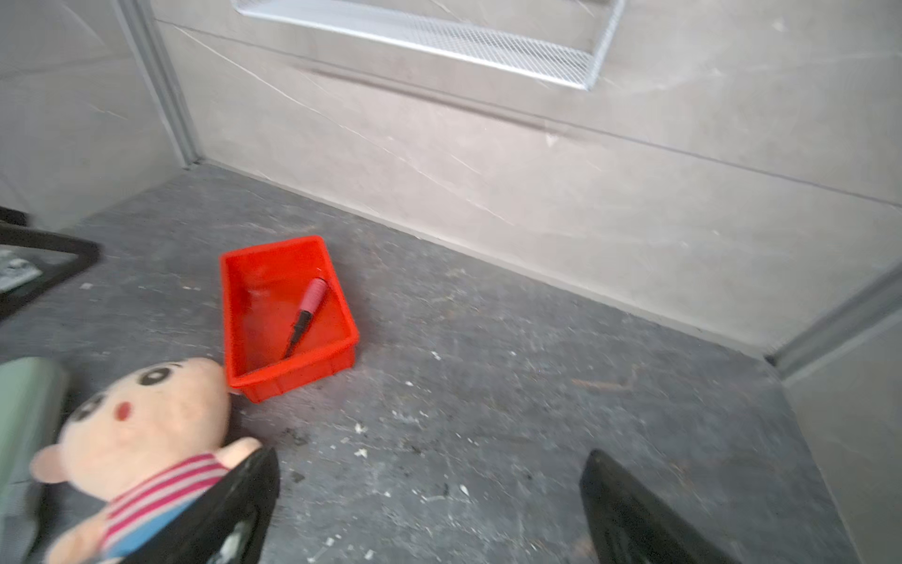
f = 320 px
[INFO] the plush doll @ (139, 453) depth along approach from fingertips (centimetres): 10.2
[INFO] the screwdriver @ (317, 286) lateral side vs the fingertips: left
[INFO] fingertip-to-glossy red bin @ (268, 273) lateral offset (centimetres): left 23.0
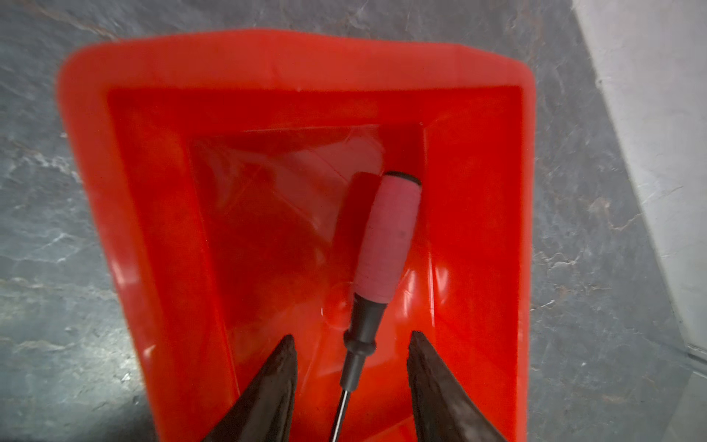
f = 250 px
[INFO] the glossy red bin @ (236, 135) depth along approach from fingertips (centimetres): 4.7
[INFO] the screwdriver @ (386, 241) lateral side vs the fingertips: right
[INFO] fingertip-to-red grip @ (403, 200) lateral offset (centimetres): right 2.4
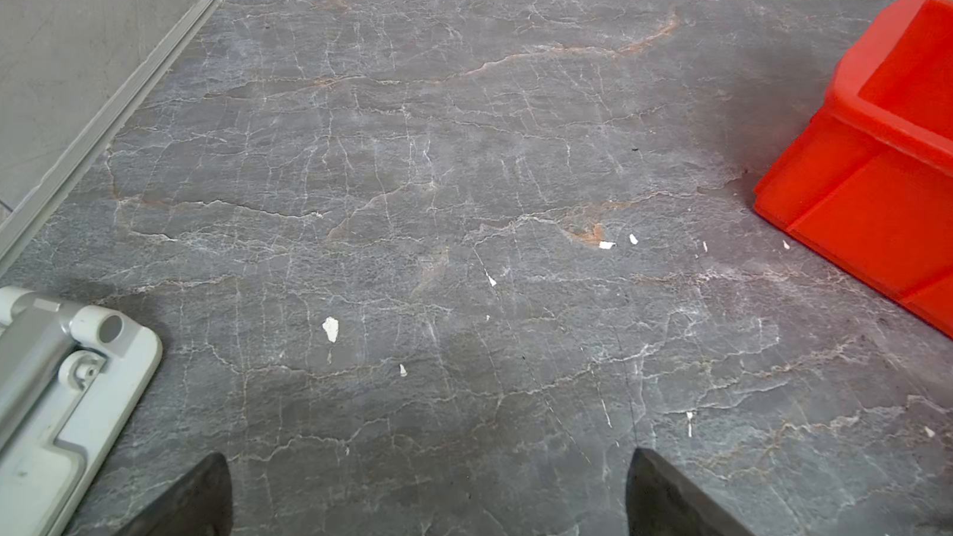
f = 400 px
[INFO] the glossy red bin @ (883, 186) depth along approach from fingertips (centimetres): 8.5
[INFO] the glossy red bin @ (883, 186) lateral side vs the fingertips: right
